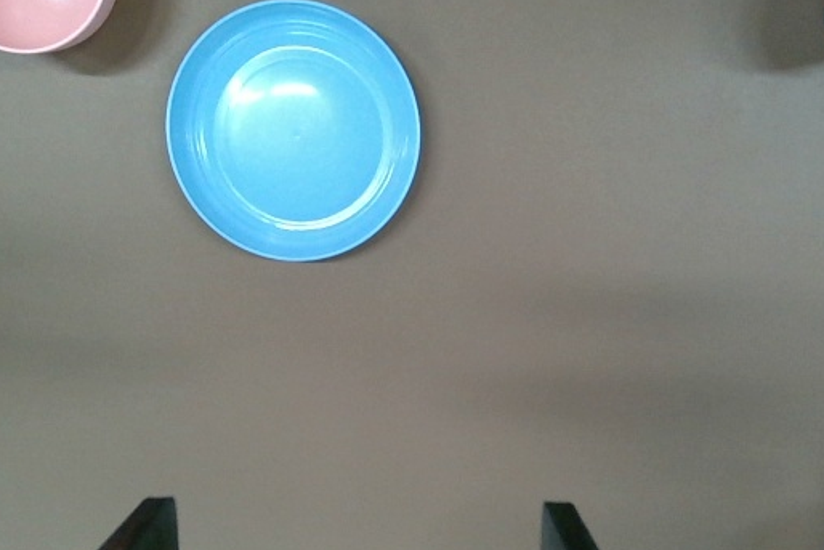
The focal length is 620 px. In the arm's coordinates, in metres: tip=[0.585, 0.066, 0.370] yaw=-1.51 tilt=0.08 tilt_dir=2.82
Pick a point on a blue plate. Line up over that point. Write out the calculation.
Blue plate: pixel (294, 119)
Where the gripper would land: (402, 279)
Error right in the picture ≈ -0.084 m
Error up in the picture ≈ 0.131 m
Picture right, in the arm's axes = (cos(yaw), sin(yaw)) = (cos(-1.51), sin(-1.51)) = (0.061, -0.998)
Picture up, in the arm's axes = (-sin(yaw), cos(yaw)) = (0.998, 0.061)
Move = error right × picture right + error up × picture up = -0.084 × (0.061, -0.998) + 0.131 × (0.998, 0.061) = (0.126, 0.092) m
Target = tip + move = (0.585, 0.066) + (0.126, 0.092) = (0.711, 0.158) m
Length of the move = √(0.126² + 0.092²) = 0.156 m
Lined up before moving (within 0.02 m)? 0.156 ≥ 0.02, so no
